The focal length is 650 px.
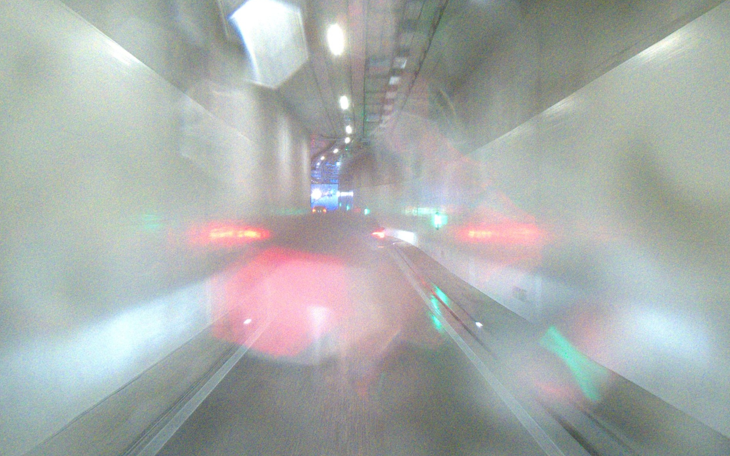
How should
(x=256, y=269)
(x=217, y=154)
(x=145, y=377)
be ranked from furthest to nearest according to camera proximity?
1. (x=256, y=269)
2. (x=217, y=154)
3. (x=145, y=377)

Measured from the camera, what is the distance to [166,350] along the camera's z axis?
23.5ft

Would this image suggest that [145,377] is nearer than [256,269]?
Yes

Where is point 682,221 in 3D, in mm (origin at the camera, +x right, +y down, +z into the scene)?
(2660, -51, 5385)

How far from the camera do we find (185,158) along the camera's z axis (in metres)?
8.03

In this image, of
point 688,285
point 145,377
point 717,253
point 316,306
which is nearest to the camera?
point 717,253

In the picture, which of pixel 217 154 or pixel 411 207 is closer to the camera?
pixel 217 154

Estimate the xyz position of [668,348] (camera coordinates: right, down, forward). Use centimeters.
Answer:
(267, 101, 565)

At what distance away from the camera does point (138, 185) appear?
6.30 m

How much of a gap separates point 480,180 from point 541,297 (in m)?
5.24

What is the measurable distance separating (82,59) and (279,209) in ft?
41.1

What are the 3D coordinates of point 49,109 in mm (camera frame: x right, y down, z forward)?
(-2203, -791, 4533)

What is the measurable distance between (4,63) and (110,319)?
234 centimetres

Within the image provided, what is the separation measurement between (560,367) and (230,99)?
6960mm

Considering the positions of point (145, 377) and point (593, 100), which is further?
point (593, 100)

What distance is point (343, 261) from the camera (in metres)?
22.9

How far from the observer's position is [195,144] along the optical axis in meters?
8.61

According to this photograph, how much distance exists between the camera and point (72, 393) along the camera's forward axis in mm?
4782

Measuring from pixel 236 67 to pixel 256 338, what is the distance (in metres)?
4.98

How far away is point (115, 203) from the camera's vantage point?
569 cm

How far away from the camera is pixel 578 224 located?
795 cm

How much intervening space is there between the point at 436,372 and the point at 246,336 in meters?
3.12

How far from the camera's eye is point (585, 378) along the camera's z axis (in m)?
6.44
